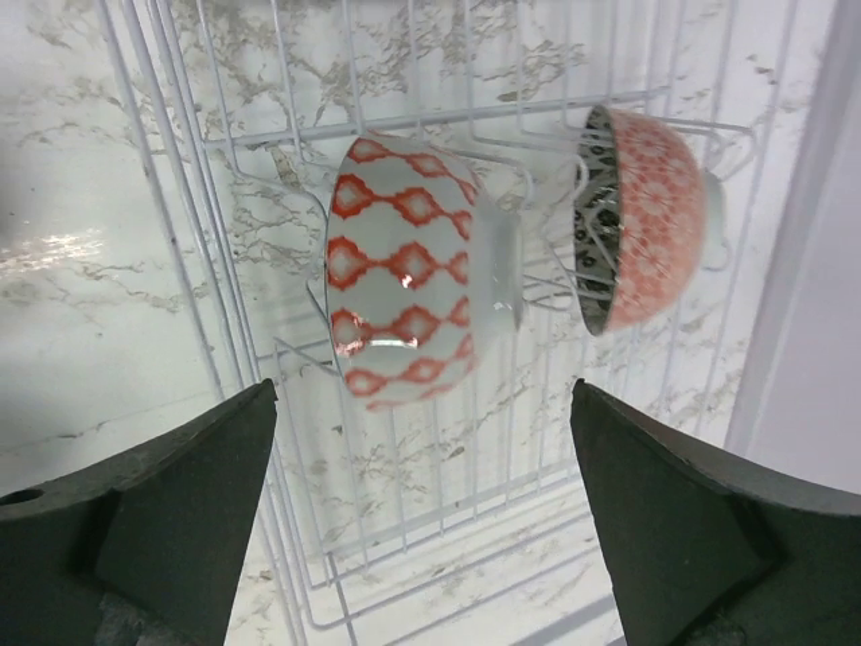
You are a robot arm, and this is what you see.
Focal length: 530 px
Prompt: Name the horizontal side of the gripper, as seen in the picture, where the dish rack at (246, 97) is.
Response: left

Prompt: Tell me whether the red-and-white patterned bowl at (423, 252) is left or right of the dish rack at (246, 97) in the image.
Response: right

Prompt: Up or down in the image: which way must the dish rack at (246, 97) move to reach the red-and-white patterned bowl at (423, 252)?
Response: down

